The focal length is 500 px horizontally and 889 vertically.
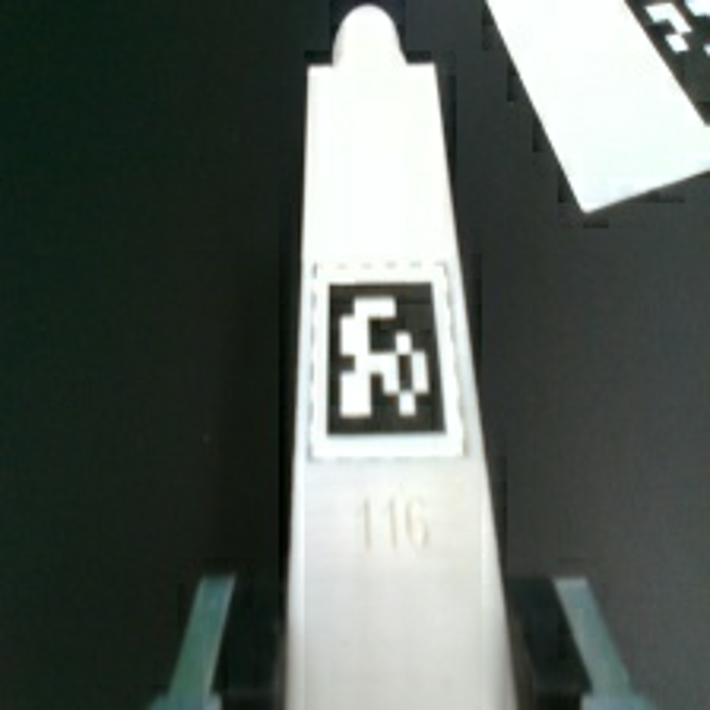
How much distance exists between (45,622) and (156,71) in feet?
0.372

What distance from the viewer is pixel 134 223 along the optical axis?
146 mm

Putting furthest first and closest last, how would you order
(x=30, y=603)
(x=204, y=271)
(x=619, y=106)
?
(x=619, y=106), (x=204, y=271), (x=30, y=603)

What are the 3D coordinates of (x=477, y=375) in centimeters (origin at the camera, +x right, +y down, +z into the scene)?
(2.9, 0.4, 12.5)

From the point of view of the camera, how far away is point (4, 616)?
0.332 ft

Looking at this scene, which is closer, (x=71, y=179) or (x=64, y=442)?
(x=64, y=442)

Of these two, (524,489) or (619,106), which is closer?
(524,489)

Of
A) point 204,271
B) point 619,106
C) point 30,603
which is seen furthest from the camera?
point 619,106

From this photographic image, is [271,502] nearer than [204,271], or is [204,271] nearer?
[271,502]

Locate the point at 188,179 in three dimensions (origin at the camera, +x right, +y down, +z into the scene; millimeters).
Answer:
(-52, -29, 153)

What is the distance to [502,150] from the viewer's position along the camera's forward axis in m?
0.159

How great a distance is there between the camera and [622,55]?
179 mm

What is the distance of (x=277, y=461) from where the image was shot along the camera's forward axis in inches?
4.53

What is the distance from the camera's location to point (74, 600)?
10.2 centimetres

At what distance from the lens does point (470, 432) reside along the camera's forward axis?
0.235 ft

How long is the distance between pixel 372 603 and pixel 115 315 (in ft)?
0.320

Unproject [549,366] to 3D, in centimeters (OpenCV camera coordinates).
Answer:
(4.8, 0.2, 12.6)

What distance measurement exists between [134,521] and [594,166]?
0.141m

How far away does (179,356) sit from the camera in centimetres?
12.7

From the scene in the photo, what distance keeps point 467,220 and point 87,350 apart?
10.5 centimetres

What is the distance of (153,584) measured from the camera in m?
0.104

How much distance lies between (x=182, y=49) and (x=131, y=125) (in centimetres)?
2.8
